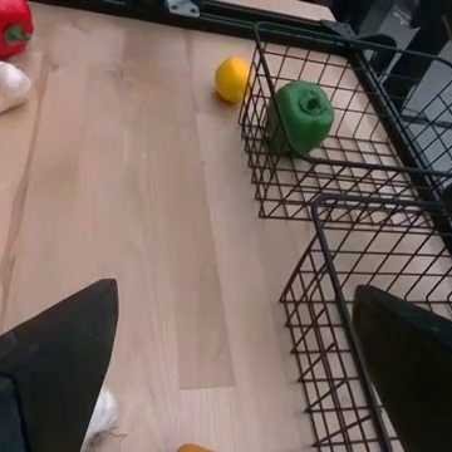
**If you removed whichever of the garlic bulb at (8, 80) or the whitish bulb at (106, 409) is further left in the image, which would remain?**
the whitish bulb

**Coming at the garlic bulb at (8, 80) from the side opposite the whitish bulb at (106, 409): is that the right or left in the camera image?**
left

